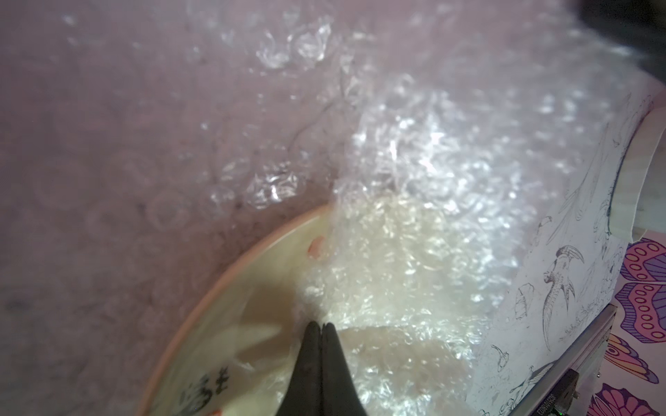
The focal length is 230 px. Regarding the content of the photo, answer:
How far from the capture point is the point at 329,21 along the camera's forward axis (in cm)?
7.5

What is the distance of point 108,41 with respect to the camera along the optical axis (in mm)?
53

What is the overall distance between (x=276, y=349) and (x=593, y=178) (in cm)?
33.0

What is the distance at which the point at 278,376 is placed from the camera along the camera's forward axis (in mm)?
97

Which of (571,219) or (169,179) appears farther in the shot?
(571,219)

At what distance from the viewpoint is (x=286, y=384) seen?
9.9 centimetres

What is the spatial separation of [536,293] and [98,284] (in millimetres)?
318

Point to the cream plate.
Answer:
(253, 281)

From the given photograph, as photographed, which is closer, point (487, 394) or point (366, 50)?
point (366, 50)

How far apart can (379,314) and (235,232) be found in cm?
8.1

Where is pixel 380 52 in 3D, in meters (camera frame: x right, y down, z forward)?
(0.020, -0.051, 0.084)

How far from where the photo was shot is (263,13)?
0.217ft

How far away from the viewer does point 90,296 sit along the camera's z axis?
6.2 centimetres

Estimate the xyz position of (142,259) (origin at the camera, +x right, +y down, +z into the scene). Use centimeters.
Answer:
(-5.1, 1.5, 6.5)

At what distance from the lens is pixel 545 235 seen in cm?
20.4

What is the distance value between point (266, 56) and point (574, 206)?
11.95 inches

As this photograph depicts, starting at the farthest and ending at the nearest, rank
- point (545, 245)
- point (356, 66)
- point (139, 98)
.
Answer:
point (545, 245), point (356, 66), point (139, 98)

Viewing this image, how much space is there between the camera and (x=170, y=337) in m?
0.07
